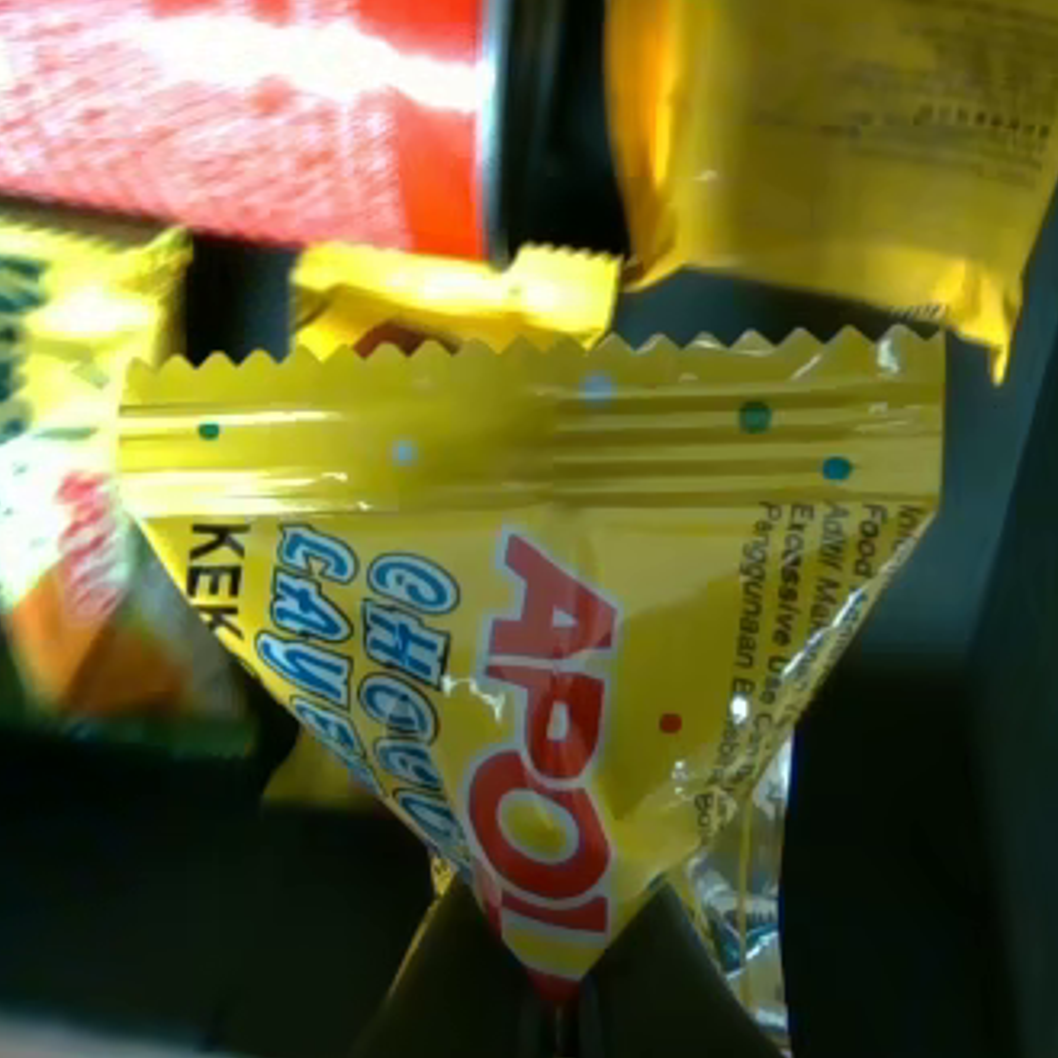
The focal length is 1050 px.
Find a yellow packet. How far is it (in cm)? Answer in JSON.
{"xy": [535, 557], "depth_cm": 7.4}
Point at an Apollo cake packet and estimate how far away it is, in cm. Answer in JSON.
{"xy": [857, 75], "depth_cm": 14.0}
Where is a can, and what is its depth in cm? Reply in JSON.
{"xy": [236, 78], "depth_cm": 11.0}
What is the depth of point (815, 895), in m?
0.19
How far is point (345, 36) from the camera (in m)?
0.11
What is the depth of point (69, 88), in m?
0.11
